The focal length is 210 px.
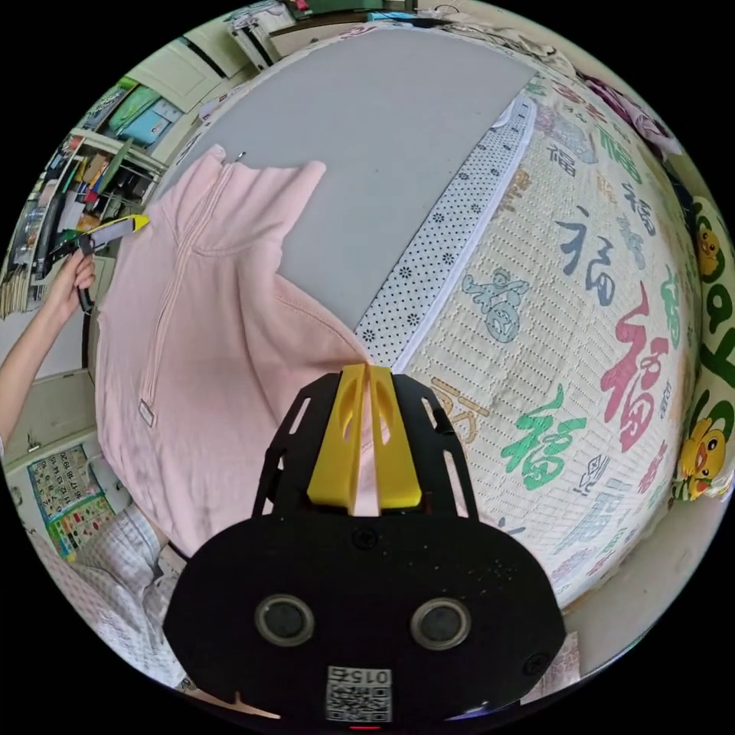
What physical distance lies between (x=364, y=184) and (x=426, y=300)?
12.9cm

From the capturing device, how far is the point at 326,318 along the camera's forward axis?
17.0 cm

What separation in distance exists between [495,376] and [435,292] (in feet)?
0.310

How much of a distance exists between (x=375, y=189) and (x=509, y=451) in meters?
0.288

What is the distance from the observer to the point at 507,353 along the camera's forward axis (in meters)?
0.172

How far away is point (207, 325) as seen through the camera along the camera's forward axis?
0.617 ft

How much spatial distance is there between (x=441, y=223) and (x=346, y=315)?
4.78 inches

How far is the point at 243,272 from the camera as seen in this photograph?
16.7 centimetres

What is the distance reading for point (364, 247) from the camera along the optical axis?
0.167 meters

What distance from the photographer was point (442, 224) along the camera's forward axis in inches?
6.20

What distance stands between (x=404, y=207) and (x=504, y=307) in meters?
0.129

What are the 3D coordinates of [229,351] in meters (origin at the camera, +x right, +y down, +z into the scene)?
(-0.137, -0.022, 0.191)

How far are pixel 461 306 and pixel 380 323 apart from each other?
7.4cm

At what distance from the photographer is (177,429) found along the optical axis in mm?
215

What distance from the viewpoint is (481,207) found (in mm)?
149

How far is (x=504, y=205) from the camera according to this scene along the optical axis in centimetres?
14.6

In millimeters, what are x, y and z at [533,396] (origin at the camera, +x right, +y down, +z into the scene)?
(166, 22, 171)

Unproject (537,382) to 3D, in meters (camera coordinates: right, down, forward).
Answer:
(0.169, 0.008, 0.169)
